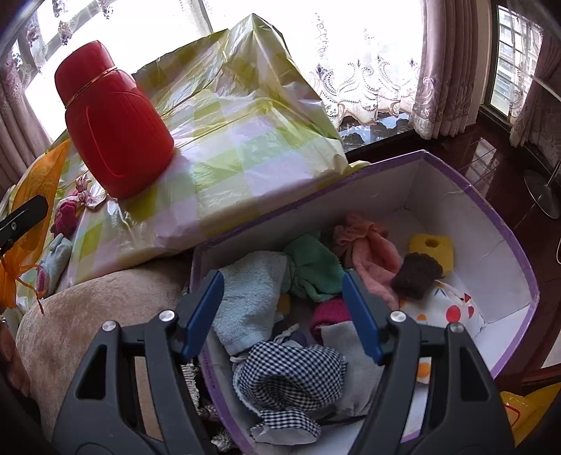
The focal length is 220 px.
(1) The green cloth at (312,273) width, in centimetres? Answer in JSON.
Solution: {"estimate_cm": 5.6}
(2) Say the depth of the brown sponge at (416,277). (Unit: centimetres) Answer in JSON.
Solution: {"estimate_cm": 18.9}
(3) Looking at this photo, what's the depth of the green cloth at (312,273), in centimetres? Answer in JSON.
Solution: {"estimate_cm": 23.2}
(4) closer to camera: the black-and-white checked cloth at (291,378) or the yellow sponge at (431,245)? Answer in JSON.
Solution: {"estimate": "black-and-white checked cloth"}
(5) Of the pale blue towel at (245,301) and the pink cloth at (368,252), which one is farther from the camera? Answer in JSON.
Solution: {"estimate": "pink cloth"}
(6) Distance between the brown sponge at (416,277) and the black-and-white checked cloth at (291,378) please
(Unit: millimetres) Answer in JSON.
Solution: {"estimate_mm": 157}
